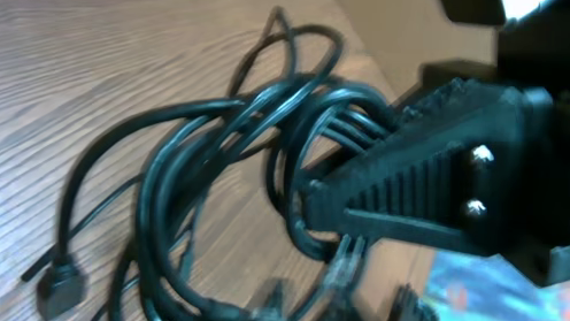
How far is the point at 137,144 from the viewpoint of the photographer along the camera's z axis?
40.7cm

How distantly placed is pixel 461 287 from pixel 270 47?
89.7 centimetres

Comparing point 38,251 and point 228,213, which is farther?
point 228,213

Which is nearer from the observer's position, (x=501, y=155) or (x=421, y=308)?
(x=501, y=155)

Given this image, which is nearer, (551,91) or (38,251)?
(551,91)

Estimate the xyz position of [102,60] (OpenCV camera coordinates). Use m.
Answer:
(-0.194, -0.107, 0.416)

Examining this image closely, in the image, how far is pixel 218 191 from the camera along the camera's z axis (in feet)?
1.480

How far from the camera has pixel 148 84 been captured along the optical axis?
0.443 metres

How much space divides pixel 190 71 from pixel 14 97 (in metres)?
0.195

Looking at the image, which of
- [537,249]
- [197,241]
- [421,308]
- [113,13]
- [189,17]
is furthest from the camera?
[421,308]

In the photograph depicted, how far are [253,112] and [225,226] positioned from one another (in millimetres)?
333

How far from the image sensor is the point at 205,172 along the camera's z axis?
0.415 feet

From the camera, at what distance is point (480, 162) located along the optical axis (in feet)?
0.413

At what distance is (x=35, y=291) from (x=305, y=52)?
1.758ft

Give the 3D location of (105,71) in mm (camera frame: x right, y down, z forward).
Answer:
(-191, -94, 413)

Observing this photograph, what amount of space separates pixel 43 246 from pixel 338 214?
0.950 feet

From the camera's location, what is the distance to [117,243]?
0.356 m

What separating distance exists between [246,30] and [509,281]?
0.942 m

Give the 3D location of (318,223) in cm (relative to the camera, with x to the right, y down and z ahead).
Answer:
(1.2, 2.3, 13.3)

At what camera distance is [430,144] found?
125 millimetres

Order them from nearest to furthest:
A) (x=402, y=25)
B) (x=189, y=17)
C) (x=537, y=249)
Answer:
(x=537, y=249) → (x=189, y=17) → (x=402, y=25)

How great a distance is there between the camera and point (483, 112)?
120 mm

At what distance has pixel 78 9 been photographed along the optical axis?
0.419 metres
